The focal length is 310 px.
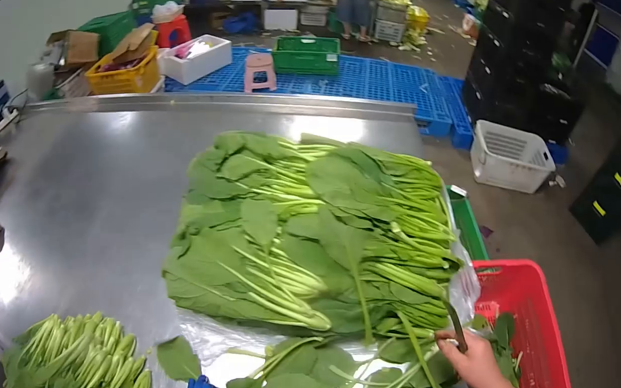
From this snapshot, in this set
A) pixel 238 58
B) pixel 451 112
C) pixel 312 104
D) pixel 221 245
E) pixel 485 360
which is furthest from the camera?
pixel 238 58

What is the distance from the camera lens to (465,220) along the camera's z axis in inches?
57.70

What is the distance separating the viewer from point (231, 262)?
1.741 ft

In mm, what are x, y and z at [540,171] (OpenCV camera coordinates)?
(1594, -130, 1714)

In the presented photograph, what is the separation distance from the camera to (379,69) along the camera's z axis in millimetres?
2748

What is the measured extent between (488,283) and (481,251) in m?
0.17

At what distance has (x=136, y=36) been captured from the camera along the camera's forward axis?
186.1cm

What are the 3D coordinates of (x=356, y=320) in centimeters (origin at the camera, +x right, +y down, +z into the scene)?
(7.5, 22.7, 51.3)

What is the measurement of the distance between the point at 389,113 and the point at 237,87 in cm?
170.3

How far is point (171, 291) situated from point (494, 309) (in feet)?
3.91

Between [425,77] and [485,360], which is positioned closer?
[485,360]

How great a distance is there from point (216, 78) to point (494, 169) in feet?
7.85

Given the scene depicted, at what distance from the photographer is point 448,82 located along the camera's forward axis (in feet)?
8.52

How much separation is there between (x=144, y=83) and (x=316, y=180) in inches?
86.22

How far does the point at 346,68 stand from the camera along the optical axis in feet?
8.86

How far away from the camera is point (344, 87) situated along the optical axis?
2421mm

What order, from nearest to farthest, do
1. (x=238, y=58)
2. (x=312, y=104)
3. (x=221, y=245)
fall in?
1. (x=221, y=245)
2. (x=312, y=104)
3. (x=238, y=58)

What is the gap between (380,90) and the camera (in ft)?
8.06

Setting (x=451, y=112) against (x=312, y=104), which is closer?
(x=312, y=104)

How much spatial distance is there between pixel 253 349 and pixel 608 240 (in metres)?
2.48

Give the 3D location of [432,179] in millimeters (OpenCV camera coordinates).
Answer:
(273, -31, 654)

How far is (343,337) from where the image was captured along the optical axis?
20.88 inches
